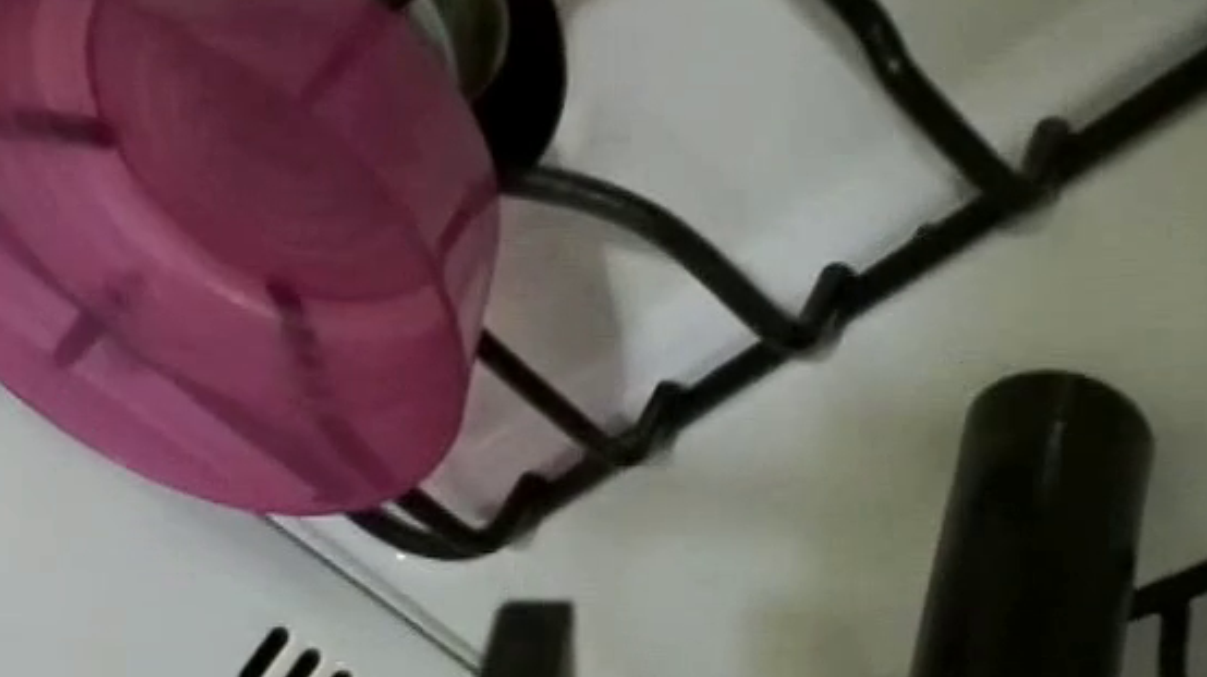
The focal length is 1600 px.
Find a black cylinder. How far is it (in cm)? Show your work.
Position in the image: (1038, 543)
Edges: (930, 585), (1127, 620)
Span in the image = √((1127 − 930)² + (620 − 585)²) = 200 px
Physical span ≈ 3.8 cm
Distance from the camera = focal length × physical span / span in the image = 1600 × 3.8 / 200 = 30.4 cm
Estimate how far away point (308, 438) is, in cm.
31.1
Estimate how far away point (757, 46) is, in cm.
31.9
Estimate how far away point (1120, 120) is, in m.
0.291
